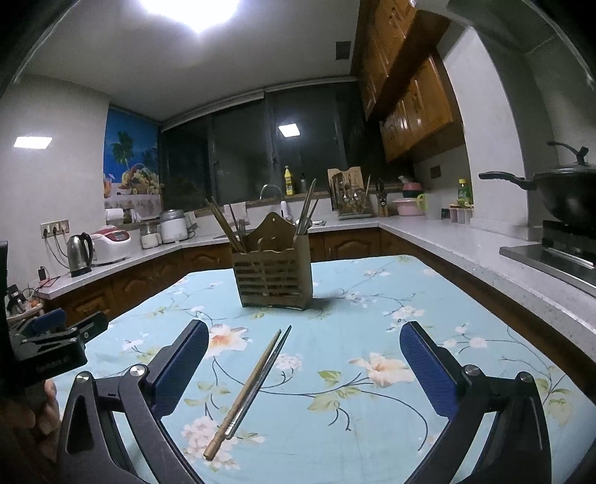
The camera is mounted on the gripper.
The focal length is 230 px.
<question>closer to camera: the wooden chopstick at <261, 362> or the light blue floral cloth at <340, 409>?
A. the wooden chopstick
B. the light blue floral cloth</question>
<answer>B</answer>
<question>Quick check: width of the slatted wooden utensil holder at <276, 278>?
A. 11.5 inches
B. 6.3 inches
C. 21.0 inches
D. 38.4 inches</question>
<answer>B</answer>
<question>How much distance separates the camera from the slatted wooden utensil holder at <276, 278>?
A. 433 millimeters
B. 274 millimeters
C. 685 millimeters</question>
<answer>A</answer>
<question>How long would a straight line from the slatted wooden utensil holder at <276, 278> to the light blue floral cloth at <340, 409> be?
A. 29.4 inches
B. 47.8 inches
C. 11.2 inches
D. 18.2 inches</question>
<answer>C</answer>
